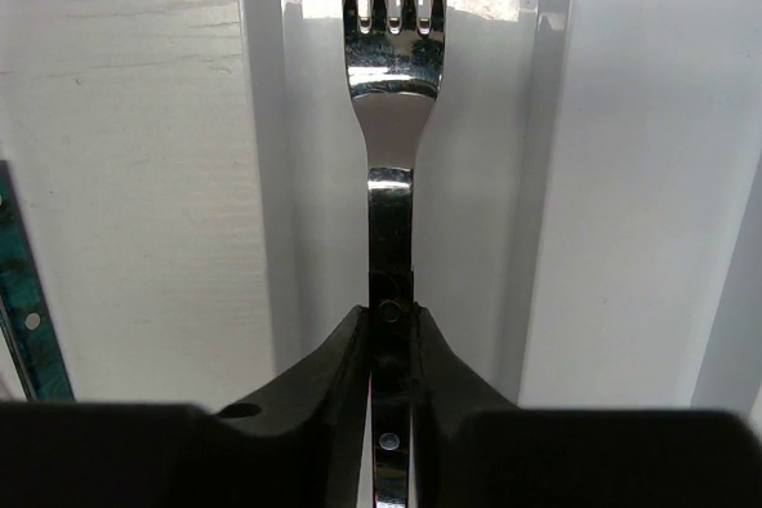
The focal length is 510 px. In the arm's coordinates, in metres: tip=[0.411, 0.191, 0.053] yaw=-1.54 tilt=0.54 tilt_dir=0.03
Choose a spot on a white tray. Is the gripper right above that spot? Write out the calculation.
White tray: at (548, 204)
Spot straight below the gripper: (391, 319)
Error right in the picture ≈ 0.053 m
Error up in the picture ≈ 0.027 m
Picture right, in the arm's axes = (cos(yaw), sin(yaw)) = (cos(-1.54), sin(-1.54)) = (0.031, -1.000)
Picture up, in the arm's axes = (-sin(yaw), cos(yaw)) = (1.000, 0.031)
Move = error right * picture right + error up * picture up = 0.053 * (0.031, -1.000) + 0.027 * (1.000, 0.031) = (0.029, -0.052) m
Target = tip + move = (0.411, 0.191) + (0.029, -0.052) = (0.440, 0.139) m
Length of the move = sqrt(0.029^2 + (-0.052)^2) = 0.060 m
Lined up (within 0.02 m)? 0.060 >= 0.02, so no
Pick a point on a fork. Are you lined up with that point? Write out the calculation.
Fork: at (391, 88)
Spot straight below the gripper: (391, 319)
Error right in the picture ≈ 0.001 m
Error up in the picture ≈ 0.065 m
Picture right, in the arm's axes = (cos(yaw), sin(yaw)) = (cos(-1.54), sin(-1.54)) = (0.031, -1.000)
Picture up, in the arm's axes = (-sin(yaw), cos(yaw)) = (1.000, 0.031)
Move = error right * picture right + error up * picture up = 0.001 * (0.031, -1.000) + 0.065 * (1.000, 0.031) = (0.065, 0.001) m
Target = tip + move = (0.411, 0.191) + (0.065, 0.001) = (0.476, 0.192) m
Length of the move = sqrt(0.065^2 + 0.001^2) = 0.065 m
Lined up (within 0.02 m)? 0.065 >= 0.02, so no
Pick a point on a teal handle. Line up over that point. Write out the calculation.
Teal handle: at (19, 294)
Spot straight below the gripper: (391, 319)
Error right in the picture ≈ -0.134 m
Error up in the picture ≈ -0.006 m, after correcting for the viewing angle (in raw pixels, the point is above the landing spot)
Picture right, in the arm's axes = (cos(yaw), sin(yaw)) = (cos(-1.54), sin(-1.54)) = (0.031, -1.000)
Picture up, in the arm's axes = (-sin(yaw), cos(yaw)) = (1.000, 0.031)
Move = error right * picture right + error up * picture up = -0.134 * (0.031, -1.000) + (-0.006) * (1.000, 0.031) = (-0.010, 0.134) m
Target = tip + move = (0.411, 0.191) + (-0.010, 0.134) = (0.401, 0.325) m
Length of the move = sqrt((-0.010)^2 + 0.134^2) = 0.134 m
Lined up already (within 0.02 m)? 0.134 >= 0.02, so no
